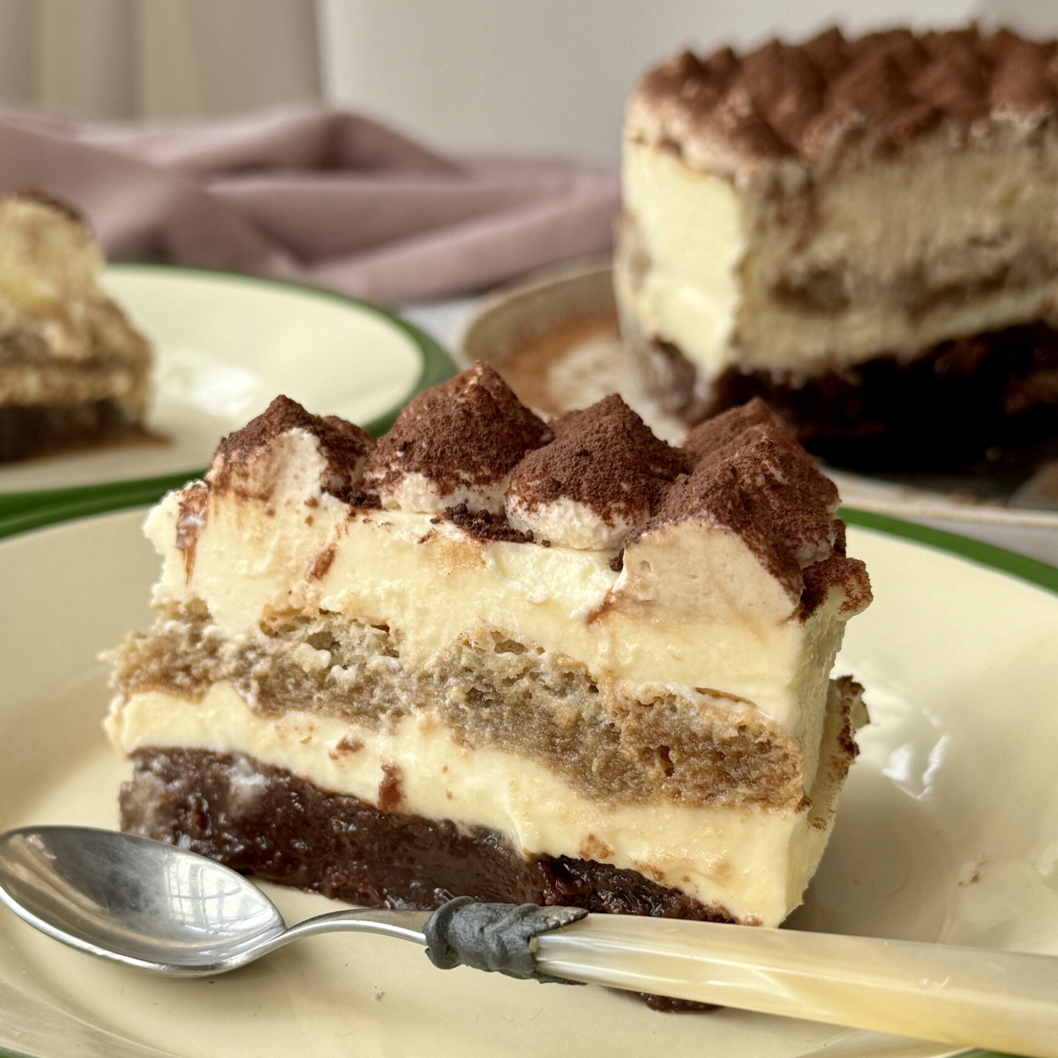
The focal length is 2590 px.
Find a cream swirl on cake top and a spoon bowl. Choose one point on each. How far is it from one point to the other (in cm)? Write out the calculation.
Cream swirl on cake top: pixel (454, 446), depth: about 34.3 cm
Spoon bowl: pixel (132, 899), depth: about 34.1 cm
Difference across the image: about 7.3 cm
Depth difference = 34.3 - 34.1 = 0.2 cm
Distance = sqrt(difference across the image^2 + depth difference^2) = sqrt(7.3^2 + 0.2^2) = 7.3 cm
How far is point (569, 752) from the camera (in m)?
0.341
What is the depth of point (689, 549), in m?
0.322
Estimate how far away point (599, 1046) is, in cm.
32.0
